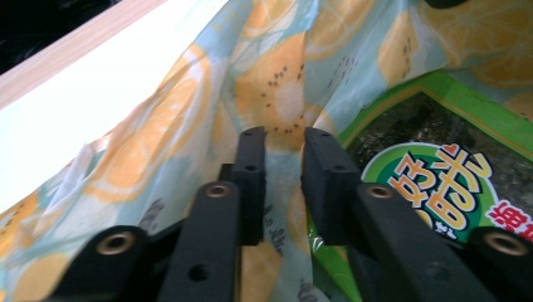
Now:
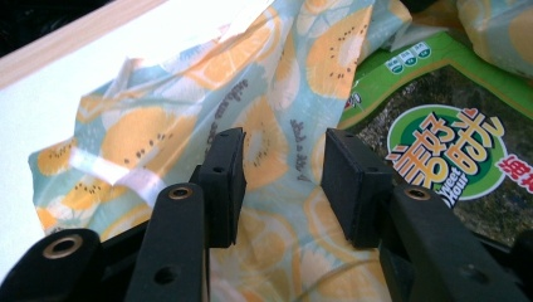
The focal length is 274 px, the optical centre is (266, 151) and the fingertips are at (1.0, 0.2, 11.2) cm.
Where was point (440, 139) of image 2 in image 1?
[420, 185]
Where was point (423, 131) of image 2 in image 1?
[399, 177]
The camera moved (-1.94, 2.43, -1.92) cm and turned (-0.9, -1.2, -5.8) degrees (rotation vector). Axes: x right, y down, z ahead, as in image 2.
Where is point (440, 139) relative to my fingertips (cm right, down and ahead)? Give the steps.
In image 1: (420, 185)
Lens distortion: small
Corrected for the turn = (420, 185) rotated by (0.9, 1.2, 5.8) degrees = (423, 197)
Disparity in y = 197 - 139 = 58 px
Pixels from centre = 197 - 151 = 46 px
Depth = (focal length · move down - pixels from centre · move ahead) / disparity = (274 · 2.43 - 46 · (-1.92)) / 58 = (665.82 - (-88.32)) / 58 = 754.14 / 58 = 13.0 cm
Right of the camera = (x - centre x) · depth / focal length = (440 - 266) · 13.0 / 274 = 8.3 cm
Down from the camera = (y - centre y) · depth / focal length = (139 - 151) · 13.0 / 274 = -0.6 cm
From the fingertips = (right, down, depth) - fingertips = (8.3, -0.6, 13.0) - (1.0, 0.2, 11.2) = (7.3, -0.8, 1.8) cm
If I closed now, would that point be between the fingertips? no
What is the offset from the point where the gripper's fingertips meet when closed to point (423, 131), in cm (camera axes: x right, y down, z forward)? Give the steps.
In image 1: (399, 177)
Lens distortion: small
Corrected for the turn = (399, 177) rotated by (0.9, 1.2, 5.8) degrees = (403, 187)
Disparity in y = 187 - 131 = 56 px
Pixels from centre = 187 - 151 = 36 px
Depth = (focal length · move down - pixels from centre · move ahead) / disparity = (274 · 2.43 - 36 · (-1.92)) / 56 = (665.82 - (-69.12)) / 56 = 734.94 / 56 = 13.1 cm
Right of the camera = (x - centre x) · depth / focal length = (423 - 266) · 13.1 / 274 = 7.5 cm
Down from the camera = (y - centre y) · depth / focal length = (131 - 151) · 13.1 / 274 = -1.0 cm
From the fingertips = (right, down, depth) - fingertips = (7.5, -1.0, 13.1) - (1.0, 0.2, 11.2) = (6.5, -1.2, 1.9) cm
If I closed now, would that point be between the fingertips? no
